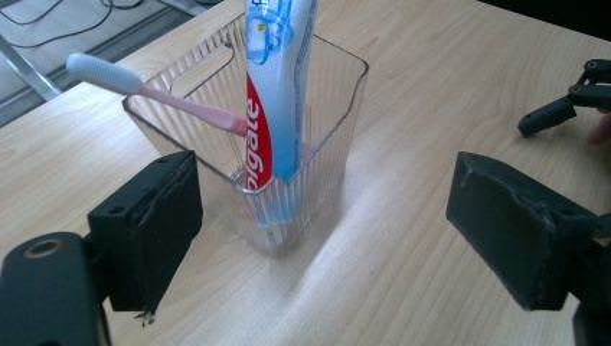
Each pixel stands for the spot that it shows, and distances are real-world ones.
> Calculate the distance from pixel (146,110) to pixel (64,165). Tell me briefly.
About 0.177m.
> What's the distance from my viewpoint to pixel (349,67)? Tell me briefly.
0.192m.
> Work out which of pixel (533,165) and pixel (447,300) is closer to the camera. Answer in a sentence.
Pixel (447,300) is the nearer one.
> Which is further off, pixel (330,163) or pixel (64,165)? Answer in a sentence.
The more distant is pixel (64,165).
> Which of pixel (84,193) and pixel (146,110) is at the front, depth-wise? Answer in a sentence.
Pixel (146,110) is the nearer one.
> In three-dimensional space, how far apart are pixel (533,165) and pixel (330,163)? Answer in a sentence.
They're about 0.189m apart.
